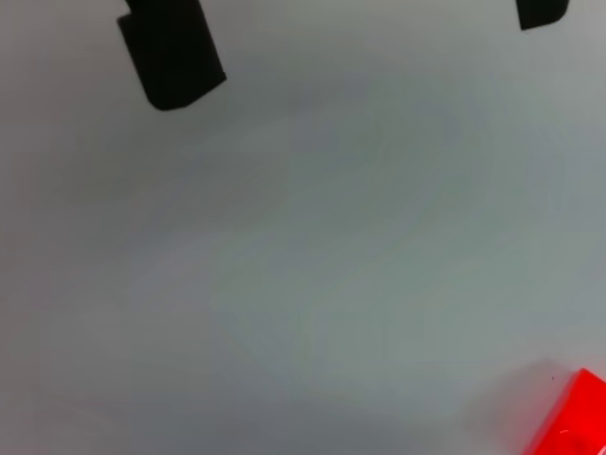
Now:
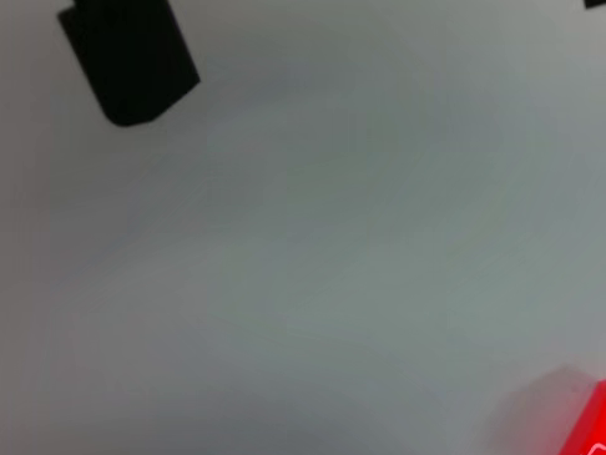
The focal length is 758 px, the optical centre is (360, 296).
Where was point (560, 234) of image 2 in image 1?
[544, 239]
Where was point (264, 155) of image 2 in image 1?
[282, 158]
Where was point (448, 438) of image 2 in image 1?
[435, 416]
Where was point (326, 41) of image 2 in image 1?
[341, 58]
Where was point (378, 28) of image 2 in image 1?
[388, 47]
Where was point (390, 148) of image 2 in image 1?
[395, 156]
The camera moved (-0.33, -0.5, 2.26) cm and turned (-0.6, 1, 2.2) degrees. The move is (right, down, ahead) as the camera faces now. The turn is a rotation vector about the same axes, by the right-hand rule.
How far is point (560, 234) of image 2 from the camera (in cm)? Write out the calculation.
Match in image 1: (544, 239)
Lens distortion: small
With the camera's turn undone = (544, 239) rotated by (0.6, -1, -2.2) degrees = (528, 225)
Shift in x = 528 - 560 = -32 px
Pixels from centre = 528 - 360 = 168 px
Depth = (focal length * move right - pixels from centre * move ahead) / shift = (758 * (-0.33) - 168 * 2.26) / (-32) = (-250.14 - 379.68) / (-32) = -629.82 / (-32) = 19.7 cm
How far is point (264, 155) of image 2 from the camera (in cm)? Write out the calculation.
Match in image 1: (282, 158)
Lens distortion: small
With the camera's turn undone = (282, 158) rotated by (0.6, -1, -2.2) degrees = (263, 153)
Shift in y = 153 - 155 = -2 px, too small to triangulate
Depth ~ 20.6 cm
